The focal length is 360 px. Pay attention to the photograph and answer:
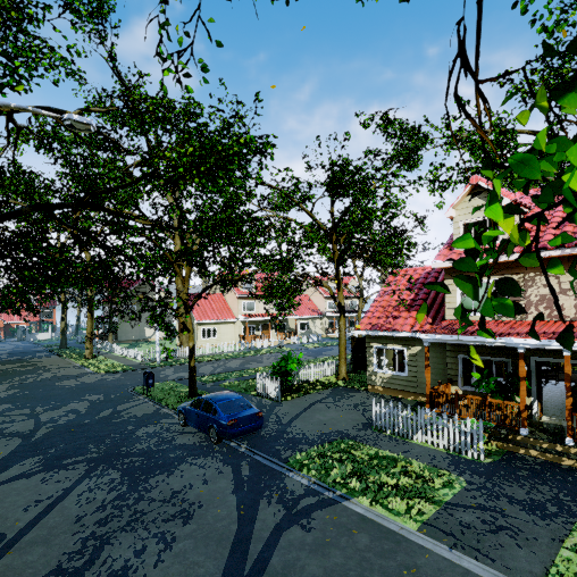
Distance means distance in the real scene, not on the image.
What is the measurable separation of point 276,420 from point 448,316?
8.39 metres

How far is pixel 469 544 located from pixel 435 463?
3458 millimetres

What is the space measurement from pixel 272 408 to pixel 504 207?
1636 cm

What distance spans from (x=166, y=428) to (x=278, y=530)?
8615 millimetres

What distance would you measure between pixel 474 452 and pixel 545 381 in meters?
10.0

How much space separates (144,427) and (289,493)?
27.4ft

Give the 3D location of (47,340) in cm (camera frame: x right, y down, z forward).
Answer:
(-4241, 937, 6604)

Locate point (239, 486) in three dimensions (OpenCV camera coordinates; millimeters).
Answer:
(-1311, 5380, 9678)

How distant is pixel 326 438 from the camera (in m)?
12.6

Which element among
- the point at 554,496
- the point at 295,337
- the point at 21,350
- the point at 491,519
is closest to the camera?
the point at 491,519

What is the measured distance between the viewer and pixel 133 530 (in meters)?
7.90

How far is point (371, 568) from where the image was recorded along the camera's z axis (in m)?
6.37

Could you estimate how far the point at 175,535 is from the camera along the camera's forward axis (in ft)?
25.1

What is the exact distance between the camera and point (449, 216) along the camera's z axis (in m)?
14.7

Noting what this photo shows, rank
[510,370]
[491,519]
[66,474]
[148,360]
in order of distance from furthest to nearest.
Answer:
[148,360], [510,370], [66,474], [491,519]

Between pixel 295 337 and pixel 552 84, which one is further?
pixel 295 337

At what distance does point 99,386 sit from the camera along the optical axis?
2376 cm

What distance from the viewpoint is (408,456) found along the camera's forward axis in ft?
35.7

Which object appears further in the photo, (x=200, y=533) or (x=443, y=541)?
(x=200, y=533)

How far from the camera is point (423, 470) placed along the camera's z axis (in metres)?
9.89

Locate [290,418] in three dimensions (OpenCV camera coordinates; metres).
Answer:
(0.11, 5.53, 15.13)

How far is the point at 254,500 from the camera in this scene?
8.94m

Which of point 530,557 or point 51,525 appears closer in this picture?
point 530,557
